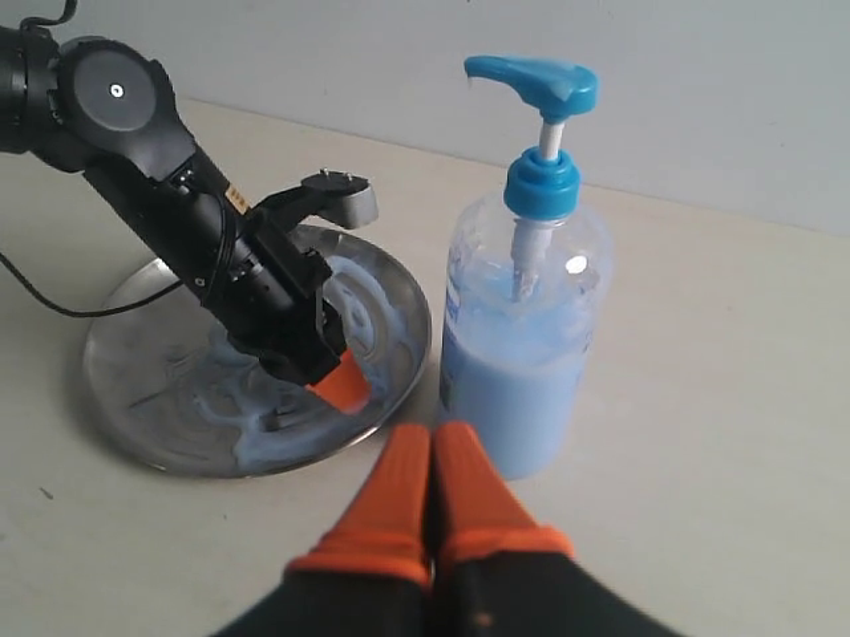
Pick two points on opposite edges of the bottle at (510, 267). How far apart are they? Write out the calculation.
Real size ≈ 8.5 cm
Opposite edges: (448, 262), (610, 277)
Size in the image = √((610 − 448)² + (277 − 262)²) = 163 px
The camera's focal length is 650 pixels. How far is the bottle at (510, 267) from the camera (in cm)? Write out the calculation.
Depth = focal length × real size ÷ size in the image = 650 × 8.5 ÷ 163 = 33.9 cm
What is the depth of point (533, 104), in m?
0.28
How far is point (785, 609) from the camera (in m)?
0.38
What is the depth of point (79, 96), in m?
0.31
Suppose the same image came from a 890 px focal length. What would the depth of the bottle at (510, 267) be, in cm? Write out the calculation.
Depth = focal length × real size ÷ size in the image = 890 × 8.5 ÷ 163 = 46.4 cm
